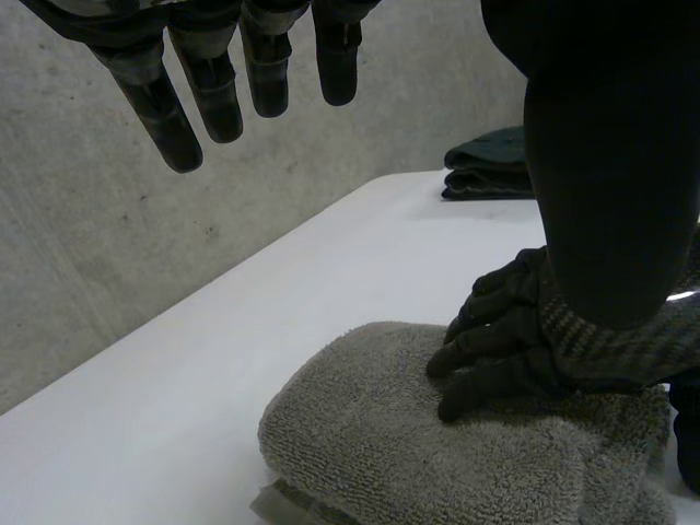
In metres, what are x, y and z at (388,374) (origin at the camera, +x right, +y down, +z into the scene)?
(0.024, 0.069, 0.272)

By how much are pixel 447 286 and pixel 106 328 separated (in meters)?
0.484

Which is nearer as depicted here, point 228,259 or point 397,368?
point 397,368

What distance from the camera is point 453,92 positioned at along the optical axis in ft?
4.004

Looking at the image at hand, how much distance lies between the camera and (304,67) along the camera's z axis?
32.69 inches

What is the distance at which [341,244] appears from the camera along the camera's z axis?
2.232 feet

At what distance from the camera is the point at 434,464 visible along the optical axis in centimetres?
21.1

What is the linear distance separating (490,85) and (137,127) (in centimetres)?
113.4

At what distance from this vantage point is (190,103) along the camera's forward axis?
669mm

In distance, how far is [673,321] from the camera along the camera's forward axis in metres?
0.168

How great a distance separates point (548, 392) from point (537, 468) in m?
0.034

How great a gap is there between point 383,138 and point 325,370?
0.821 meters

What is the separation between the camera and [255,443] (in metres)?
0.344

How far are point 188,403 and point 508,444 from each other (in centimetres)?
32.4

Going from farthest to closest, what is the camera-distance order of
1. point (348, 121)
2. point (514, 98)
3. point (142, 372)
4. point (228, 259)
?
point (514, 98), point (348, 121), point (228, 259), point (142, 372)

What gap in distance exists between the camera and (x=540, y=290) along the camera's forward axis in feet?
0.696

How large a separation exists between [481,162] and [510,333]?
45.9 centimetres

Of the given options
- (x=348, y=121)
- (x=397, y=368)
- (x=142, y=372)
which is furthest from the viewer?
(x=348, y=121)

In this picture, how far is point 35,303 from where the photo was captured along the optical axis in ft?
1.799

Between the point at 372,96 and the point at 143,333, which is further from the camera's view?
the point at 372,96

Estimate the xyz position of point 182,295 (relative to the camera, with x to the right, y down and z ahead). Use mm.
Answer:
(-271, 48, 689)

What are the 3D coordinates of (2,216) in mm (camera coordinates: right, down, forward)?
(-424, -61, 517)

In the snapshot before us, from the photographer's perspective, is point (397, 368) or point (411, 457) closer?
point (411, 457)
